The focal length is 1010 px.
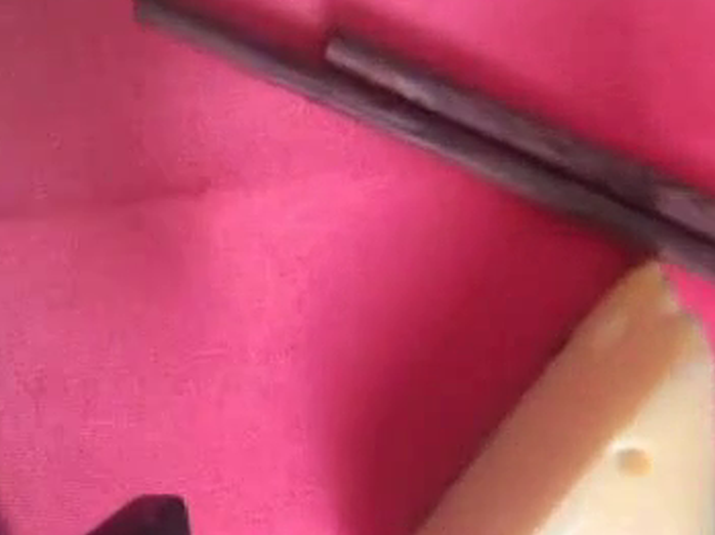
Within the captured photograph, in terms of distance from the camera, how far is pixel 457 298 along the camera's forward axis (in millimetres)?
139

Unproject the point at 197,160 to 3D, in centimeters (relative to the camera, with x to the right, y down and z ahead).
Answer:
(-2.1, -1.4, 13.7)

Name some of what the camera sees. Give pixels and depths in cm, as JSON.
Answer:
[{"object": "brown chopsticks", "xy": [638, 206], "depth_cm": 13.4}]

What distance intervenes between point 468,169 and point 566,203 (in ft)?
0.05

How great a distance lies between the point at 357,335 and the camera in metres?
0.14

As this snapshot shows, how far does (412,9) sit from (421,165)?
20mm

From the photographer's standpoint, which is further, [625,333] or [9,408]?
[9,408]

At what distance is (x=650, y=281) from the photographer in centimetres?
12.9

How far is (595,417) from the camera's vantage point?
4.54 inches

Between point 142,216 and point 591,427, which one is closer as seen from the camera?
point 591,427

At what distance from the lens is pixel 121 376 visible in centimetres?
14.4

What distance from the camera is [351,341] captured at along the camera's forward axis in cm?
14.2

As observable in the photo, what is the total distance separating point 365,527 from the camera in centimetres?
14.8

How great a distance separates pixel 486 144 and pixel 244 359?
0.147 ft

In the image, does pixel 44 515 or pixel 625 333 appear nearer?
pixel 625 333

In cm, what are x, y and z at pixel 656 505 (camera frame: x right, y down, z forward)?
(3.4, 2.7, 11.1)

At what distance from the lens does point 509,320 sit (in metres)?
0.14
